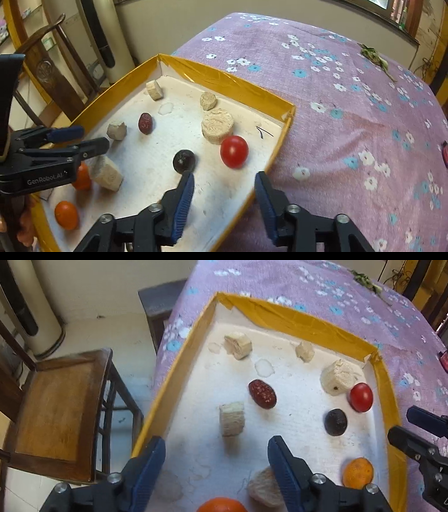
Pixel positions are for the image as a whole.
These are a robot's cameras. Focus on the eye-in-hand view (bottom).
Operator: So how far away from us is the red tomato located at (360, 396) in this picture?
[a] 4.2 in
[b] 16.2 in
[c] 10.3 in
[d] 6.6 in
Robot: d
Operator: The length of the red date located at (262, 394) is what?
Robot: 1.2 in
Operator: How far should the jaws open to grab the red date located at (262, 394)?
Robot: 0.8 in
